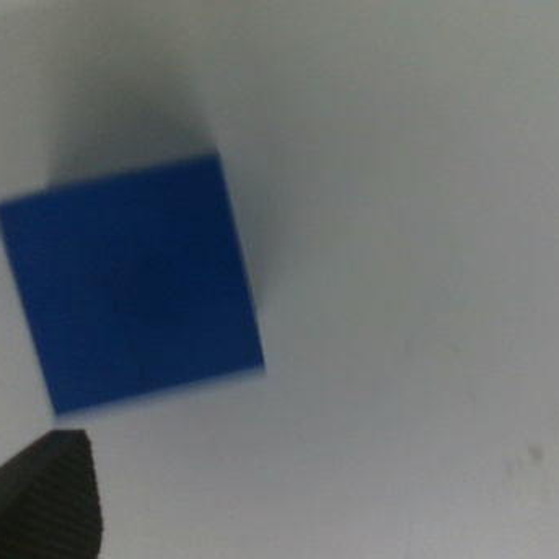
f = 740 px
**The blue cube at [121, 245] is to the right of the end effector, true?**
no

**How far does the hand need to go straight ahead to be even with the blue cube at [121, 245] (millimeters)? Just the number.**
53

